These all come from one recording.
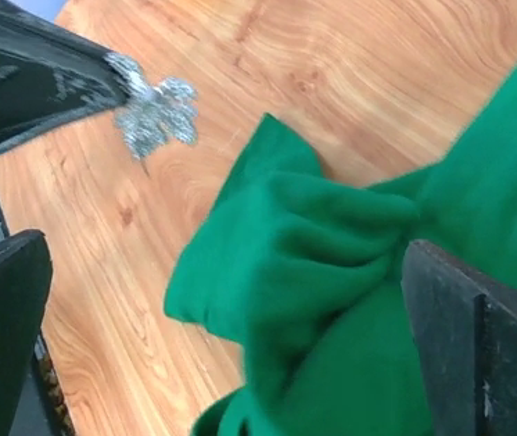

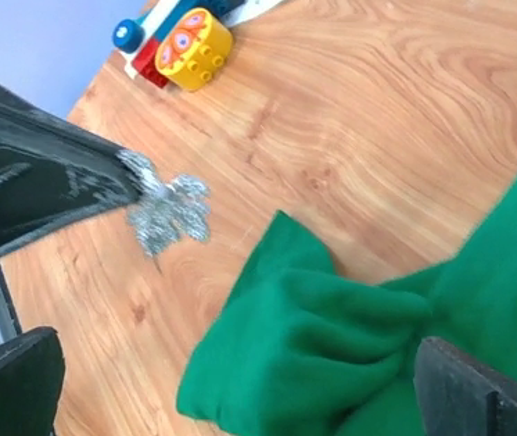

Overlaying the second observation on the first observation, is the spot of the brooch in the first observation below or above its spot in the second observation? above
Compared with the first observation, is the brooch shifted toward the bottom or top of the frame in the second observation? bottom
